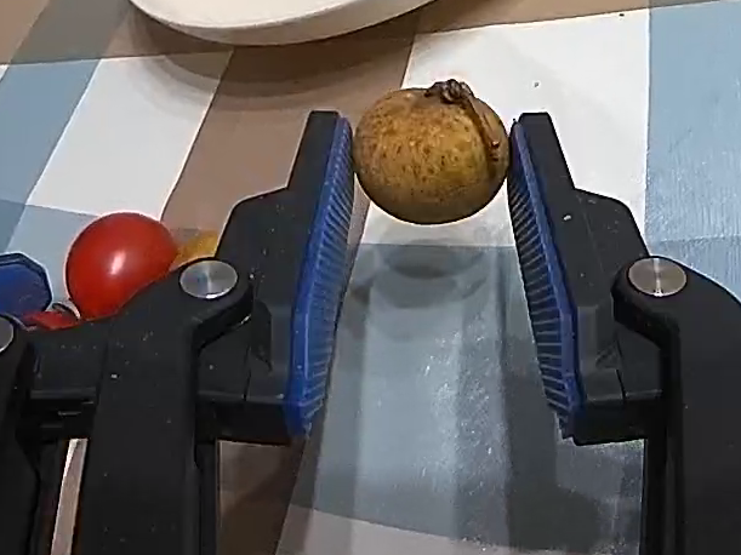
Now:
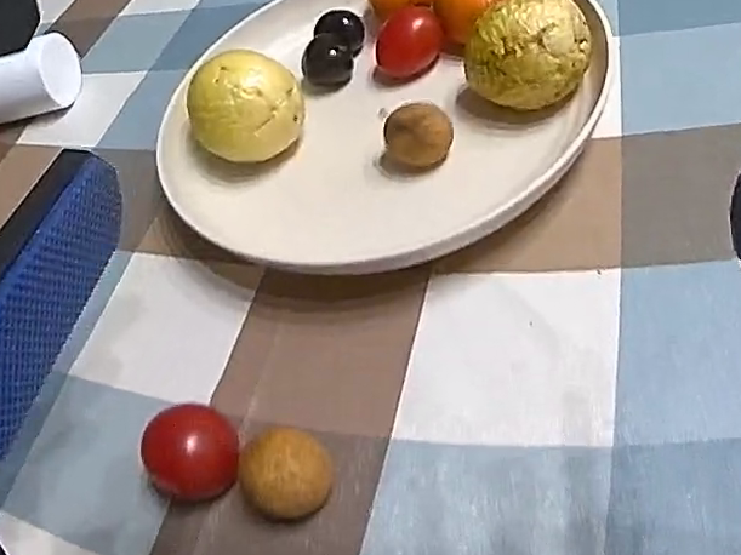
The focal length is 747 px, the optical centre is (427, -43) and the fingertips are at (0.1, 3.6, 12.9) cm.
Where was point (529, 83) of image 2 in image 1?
out of view
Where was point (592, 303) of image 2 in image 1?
[614, 51]
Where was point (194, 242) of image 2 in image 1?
[156, 34]
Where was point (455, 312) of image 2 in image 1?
[445, 74]
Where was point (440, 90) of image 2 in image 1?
out of view
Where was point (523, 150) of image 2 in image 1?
out of view
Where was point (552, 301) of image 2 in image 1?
[564, 51]
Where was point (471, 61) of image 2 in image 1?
out of view
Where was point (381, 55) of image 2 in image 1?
out of view
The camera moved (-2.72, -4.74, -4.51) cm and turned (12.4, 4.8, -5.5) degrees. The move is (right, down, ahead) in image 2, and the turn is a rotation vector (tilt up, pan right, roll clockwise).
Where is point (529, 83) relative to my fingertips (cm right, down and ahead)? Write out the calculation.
Same point in image 1: out of view, so can't triangulate
Depth ~ 29.4 cm
Right of the camera = (x - centre x) * depth / focal length = (529 - 427) * 29.4 / 747 = 4.0 cm
Down from the camera = (y - centre y) * depth / focal length = (83 - (-43)) * 29.4 / 747 = 5.0 cm
Offset = (right, down, depth) - fingertips = (4.0, 5.0, 29.4) - (0.1, 3.6, 12.9) = (3.9, 1.4, 16.5) cm
If I closed now, would that point be between the fingertips? no
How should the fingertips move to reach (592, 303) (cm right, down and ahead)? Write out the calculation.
Same point in image 1: (614, 51)
Lens distortion: too large to triangulate
Depth ~ 22.7 cm
Right of the camera ~ 5.5 cm
Down from the camera ~ 11.6 cm
Offset = (right, down, depth) - fingertips = (5.5, 11.6, 22.7) - (0.1, 3.6, 12.9) = (5.4, 8.0, 9.8) cm
If I closed now, would that point be between the fingertips? no
